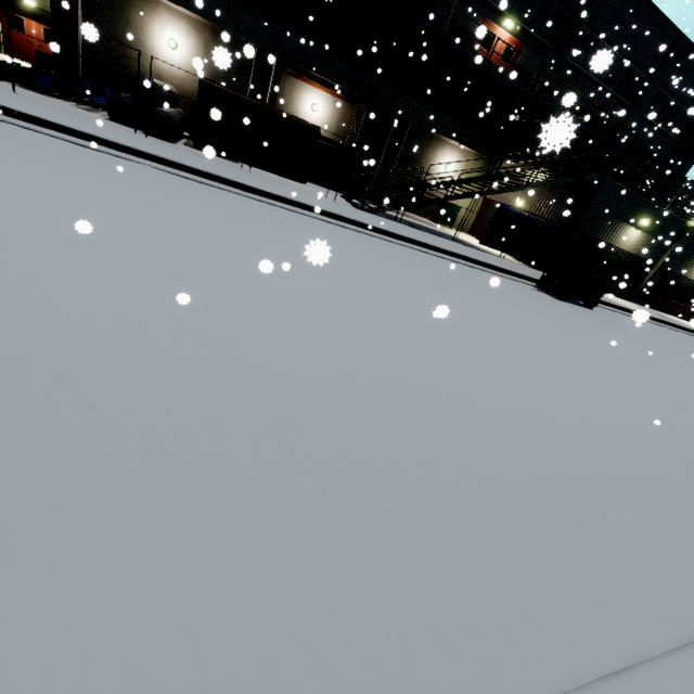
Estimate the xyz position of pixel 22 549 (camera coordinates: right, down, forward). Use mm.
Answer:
(-1396, 869, 1491)

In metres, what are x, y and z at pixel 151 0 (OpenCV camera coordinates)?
(-8.51, -15.06, 15.09)

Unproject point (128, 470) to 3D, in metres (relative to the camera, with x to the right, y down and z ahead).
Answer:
(-1.23, 0.69, 1.96)

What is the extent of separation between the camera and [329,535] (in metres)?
2.03

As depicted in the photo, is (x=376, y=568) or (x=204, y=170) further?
(x=204, y=170)

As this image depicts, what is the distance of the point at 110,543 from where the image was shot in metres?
1.62

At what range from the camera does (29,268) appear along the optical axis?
3266 millimetres

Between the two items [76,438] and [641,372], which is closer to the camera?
[76,438]

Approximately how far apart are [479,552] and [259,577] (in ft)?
4.77

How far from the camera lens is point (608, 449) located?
4164 millimetres

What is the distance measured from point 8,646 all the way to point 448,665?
1.82 m

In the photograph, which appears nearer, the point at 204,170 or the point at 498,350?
the point at 498,350

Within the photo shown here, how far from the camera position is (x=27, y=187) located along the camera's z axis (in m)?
4.92

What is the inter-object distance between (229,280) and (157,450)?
2907 mm

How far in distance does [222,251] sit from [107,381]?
3.46 m

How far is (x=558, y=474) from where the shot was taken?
3.38m

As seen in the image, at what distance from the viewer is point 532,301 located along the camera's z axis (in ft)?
36.6

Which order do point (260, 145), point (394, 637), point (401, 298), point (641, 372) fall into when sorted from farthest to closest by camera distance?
point (260, 145) → point (641, 372) → point (401, 298) → point (394, 637)

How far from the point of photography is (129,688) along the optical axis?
4.18 feet

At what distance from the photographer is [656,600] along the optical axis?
2459 mm

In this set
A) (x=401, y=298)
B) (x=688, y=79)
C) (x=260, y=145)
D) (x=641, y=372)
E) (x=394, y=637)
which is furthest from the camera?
(x=688, y=79)

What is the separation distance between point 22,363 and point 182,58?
66.9ft

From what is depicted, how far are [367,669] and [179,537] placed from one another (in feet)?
3.51
